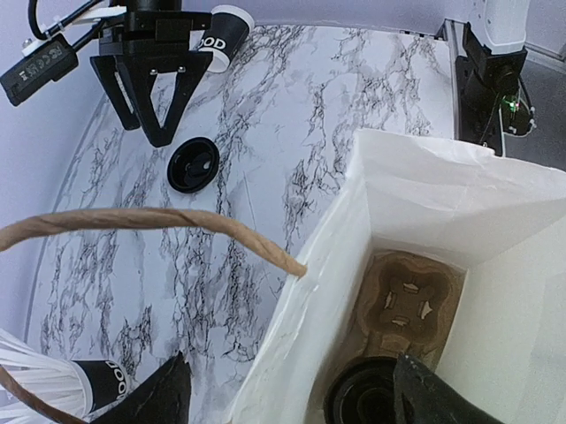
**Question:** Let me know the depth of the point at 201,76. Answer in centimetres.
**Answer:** 19.4 centimetres

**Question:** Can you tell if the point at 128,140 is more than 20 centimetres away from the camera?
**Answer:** yes

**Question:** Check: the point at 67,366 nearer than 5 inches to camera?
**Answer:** no

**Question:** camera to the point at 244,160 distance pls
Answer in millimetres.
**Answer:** 432 millimetres

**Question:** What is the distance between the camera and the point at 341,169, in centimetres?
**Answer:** 40.0 centimetres

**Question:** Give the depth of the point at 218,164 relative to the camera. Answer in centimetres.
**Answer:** 41.8 centimetres

